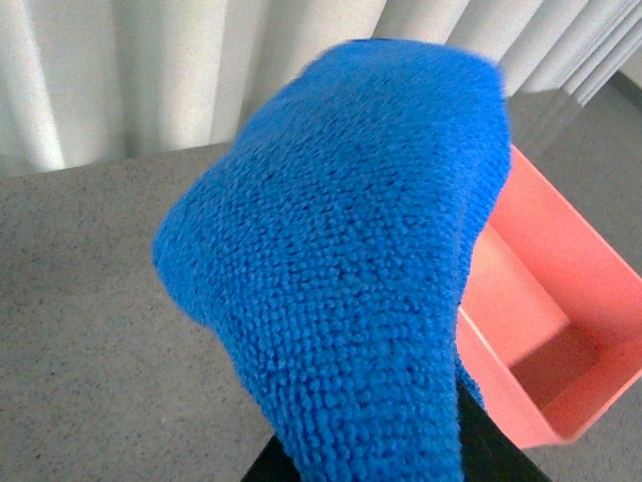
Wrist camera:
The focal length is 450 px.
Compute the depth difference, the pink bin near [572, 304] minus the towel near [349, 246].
It's 47.4 centimeters deeper.

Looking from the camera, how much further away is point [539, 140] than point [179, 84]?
It's 38.1 centimeters deeper.

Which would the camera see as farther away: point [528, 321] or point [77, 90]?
Point [528, 321] is the more distant one.

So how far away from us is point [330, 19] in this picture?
That's 50.2 centimeters.

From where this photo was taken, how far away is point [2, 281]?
Roughly 38.9 centimeters.

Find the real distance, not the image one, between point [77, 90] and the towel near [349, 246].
Approximately 43.2 centimeters.

